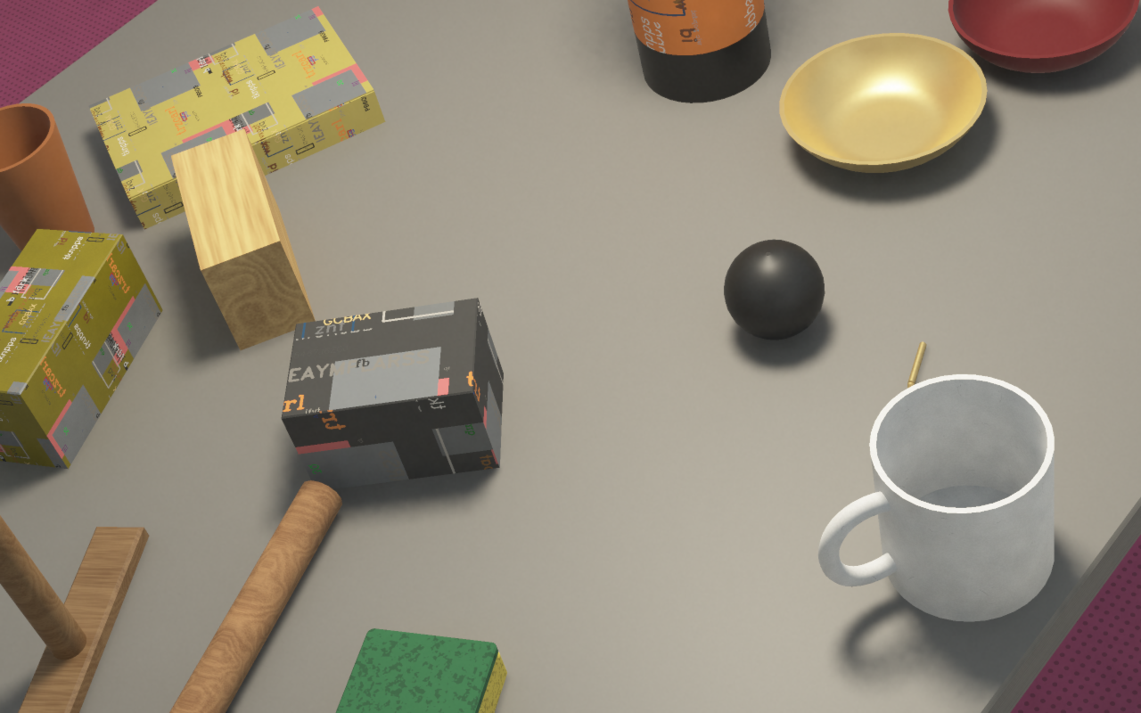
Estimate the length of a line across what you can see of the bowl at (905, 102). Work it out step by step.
Physical size ≈ 12.5 cm
Endpoints: (779, 102), (984, 102)
Apparent size = 984 - 779 = 205 px
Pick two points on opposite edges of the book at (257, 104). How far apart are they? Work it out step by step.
Physical size ≈ 18.1 cm
Endpoints: (115, 168), (355, 61)
Apparent size = √((355 - 115)² + (168 - 61)²) = 263 px
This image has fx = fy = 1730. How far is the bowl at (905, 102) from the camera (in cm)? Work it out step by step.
Distance = focal length × physical size / apparent size = 1730 × 12.5 / 205 = 105.5 cm
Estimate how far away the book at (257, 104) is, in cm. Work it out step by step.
Distance = focal length × physical size / apparent size = 1730 × 18.1 / 263 = 119.1 cm
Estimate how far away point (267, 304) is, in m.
1.06
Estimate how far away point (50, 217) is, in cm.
113.9
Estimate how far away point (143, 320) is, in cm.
109.6
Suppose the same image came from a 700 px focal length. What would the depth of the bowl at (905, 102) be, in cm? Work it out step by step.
Distance = focal length × physical size / apparent size = 700 × 12.5 / 205 = 42.7 cm
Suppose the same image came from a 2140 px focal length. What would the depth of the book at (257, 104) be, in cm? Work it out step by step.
Distance = focal length × physical size / apparent size = 2140 × 18.1 / 263 = 147.3 cm
